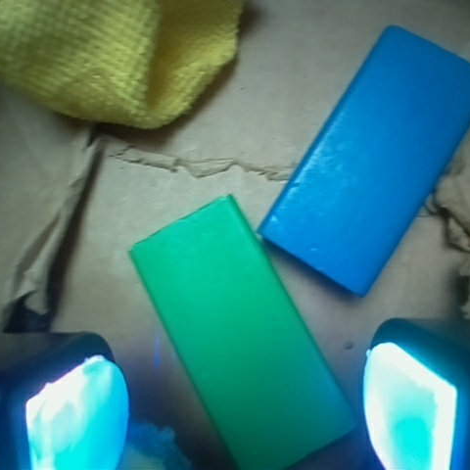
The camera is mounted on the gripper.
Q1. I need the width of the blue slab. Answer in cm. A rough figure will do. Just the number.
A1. 3

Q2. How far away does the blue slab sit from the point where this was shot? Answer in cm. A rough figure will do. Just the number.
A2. 7

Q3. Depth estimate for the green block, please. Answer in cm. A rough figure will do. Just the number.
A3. 7

